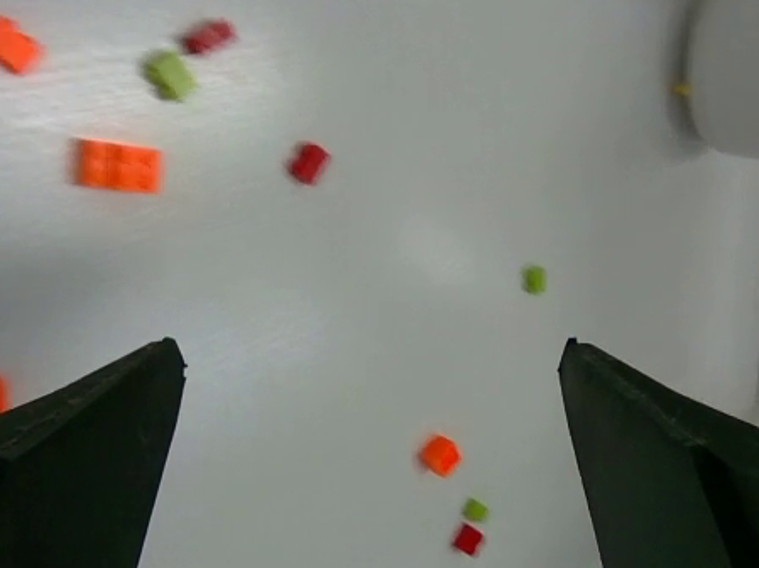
| forward reach from the jaw tips to the green brick @ 164,70 | 12.6 centimetres |
| forward reach from the jaw tips to the small red plastic brick @ 469,540 | 5.9 centimetres |
| lateral correction for the green brick @ 164,70 | 7.6 centimetres to the left |
| sideways alignment to the small red plastic brick @ 469,540 | 5.2 centimetres to the right |
